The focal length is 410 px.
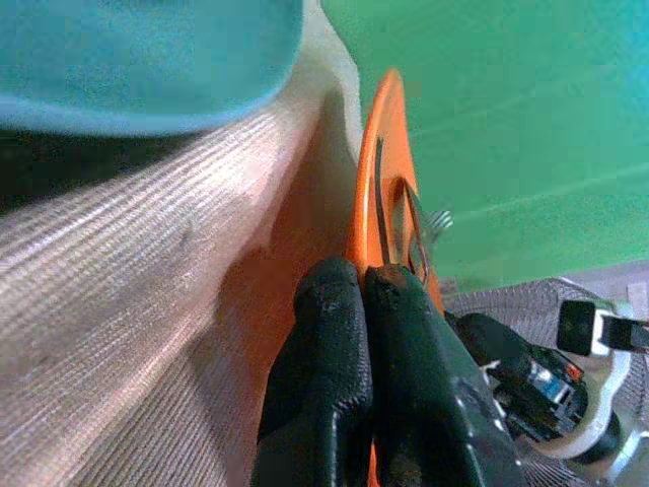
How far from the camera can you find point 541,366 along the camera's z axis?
0.26m

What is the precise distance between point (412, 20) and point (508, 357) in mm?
229

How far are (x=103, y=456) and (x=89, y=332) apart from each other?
2.0cm

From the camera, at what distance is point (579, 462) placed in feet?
0.94

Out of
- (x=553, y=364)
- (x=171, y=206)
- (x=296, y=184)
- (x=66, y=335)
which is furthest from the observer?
(x=553, y=364)

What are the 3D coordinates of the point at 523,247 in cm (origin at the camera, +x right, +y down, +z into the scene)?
(17.7, 0.1, 37.0)

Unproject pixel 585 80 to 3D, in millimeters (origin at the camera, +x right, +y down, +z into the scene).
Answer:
(178, -114, 282)

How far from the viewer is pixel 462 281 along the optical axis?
40.4cm

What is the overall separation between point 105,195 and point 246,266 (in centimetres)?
4.3

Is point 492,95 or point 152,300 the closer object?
point 152,300

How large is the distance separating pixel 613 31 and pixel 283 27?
0.26 meters

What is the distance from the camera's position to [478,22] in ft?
0.89

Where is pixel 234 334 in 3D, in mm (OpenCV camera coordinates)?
(-22, 21, 99)

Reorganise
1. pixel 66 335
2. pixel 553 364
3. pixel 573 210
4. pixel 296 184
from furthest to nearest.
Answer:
pixel 573 210 > pixel 553 364 > pixel 296 184 > pixel 66 335

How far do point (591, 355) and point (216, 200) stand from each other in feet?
0.95

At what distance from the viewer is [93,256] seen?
2.64 inches

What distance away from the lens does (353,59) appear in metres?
0.29

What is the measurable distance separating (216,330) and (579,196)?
33.7cm

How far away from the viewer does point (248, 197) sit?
0.378 ft

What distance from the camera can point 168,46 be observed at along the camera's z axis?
0.08 m

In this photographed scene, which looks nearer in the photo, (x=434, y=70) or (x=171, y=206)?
(x=171, y=206)

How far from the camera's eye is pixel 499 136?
0.31 metres
